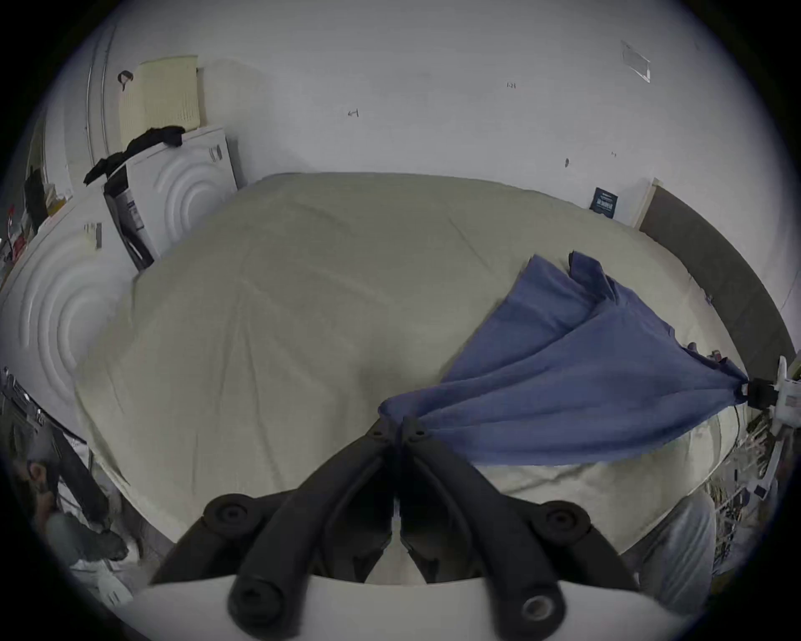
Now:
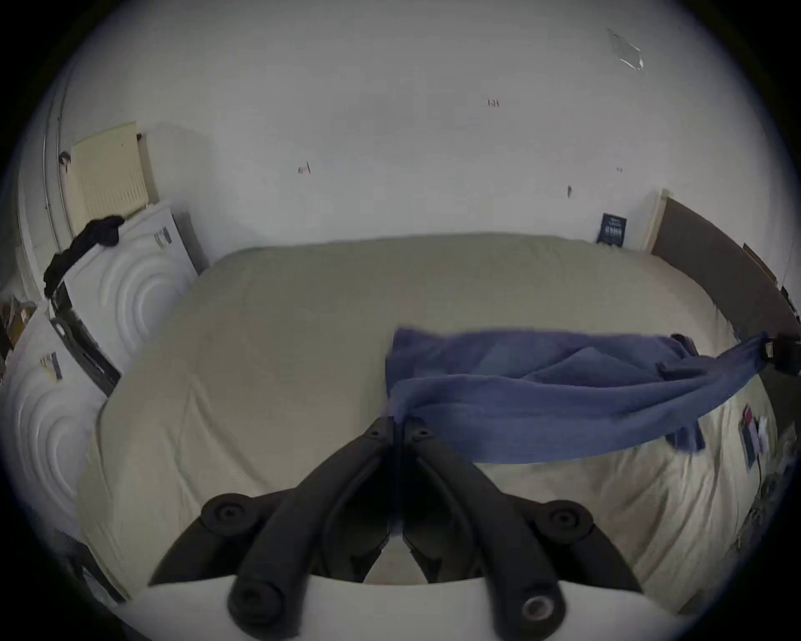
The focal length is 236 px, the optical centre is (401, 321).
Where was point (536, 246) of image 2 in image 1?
[532, 195]
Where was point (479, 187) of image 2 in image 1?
[491, 147]
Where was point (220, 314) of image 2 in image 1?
[278, 200]
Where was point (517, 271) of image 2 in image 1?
[514, 202]
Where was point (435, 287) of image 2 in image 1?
[453, 197]
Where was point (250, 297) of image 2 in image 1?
[306, 192]
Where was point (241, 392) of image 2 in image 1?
[310, 228]
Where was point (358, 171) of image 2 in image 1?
[398, 121]
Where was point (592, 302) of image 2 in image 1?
[569, 228]
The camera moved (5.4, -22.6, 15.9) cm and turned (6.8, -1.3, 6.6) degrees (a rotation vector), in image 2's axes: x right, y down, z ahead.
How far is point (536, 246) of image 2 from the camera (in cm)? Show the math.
Same point in image 1: (532, 195)
Lens distortion: too large to triangulate
Depth ≈ 65.1 cm
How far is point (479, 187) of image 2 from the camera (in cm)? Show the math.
Same point in image 1: (491, 147)
Lens distortion: too large to triangulate
Depth ≈ 69.6 cm
